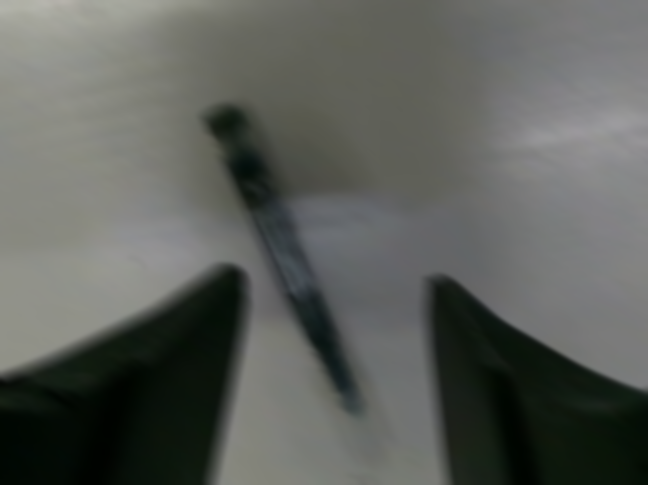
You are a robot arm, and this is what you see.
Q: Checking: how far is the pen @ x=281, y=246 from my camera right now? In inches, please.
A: Approx. 6 inches.
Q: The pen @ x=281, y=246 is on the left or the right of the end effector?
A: Left.
